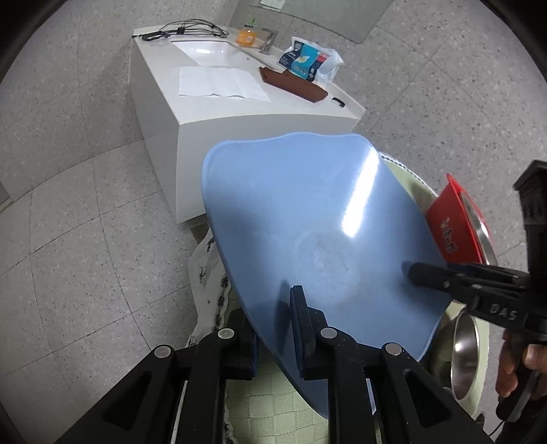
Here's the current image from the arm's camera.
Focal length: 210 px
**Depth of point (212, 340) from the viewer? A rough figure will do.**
around 0.07 m

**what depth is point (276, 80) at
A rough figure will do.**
around 0.52 m

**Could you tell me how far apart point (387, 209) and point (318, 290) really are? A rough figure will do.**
around 0.12 m

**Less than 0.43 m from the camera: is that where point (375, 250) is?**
yes

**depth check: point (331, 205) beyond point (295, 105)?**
no

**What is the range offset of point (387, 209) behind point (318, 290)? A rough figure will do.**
around 0.04 m

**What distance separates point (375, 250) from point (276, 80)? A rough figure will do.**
around 0.61 m

